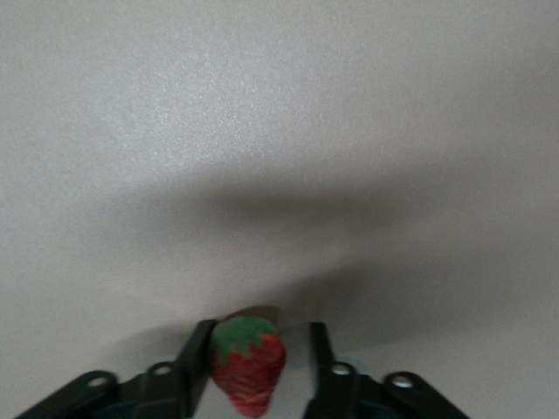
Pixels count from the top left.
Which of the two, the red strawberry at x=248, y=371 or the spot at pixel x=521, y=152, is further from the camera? the spot at pixel x=521, y=152
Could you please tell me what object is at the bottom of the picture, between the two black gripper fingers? A red strawberry, possibly a toy
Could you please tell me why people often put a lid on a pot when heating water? A lid keeps the heat in, so the water boils sooner.
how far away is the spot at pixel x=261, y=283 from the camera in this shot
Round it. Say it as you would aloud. six inches
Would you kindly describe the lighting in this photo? Dim, with soft shadows
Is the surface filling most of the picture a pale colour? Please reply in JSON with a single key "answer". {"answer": "yes"}
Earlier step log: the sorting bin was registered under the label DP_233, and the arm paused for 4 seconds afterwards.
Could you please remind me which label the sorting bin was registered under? The sorting bin was registered under the label DP_233.
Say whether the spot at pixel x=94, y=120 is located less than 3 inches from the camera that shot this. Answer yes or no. no
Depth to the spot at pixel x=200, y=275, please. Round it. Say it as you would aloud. six inches
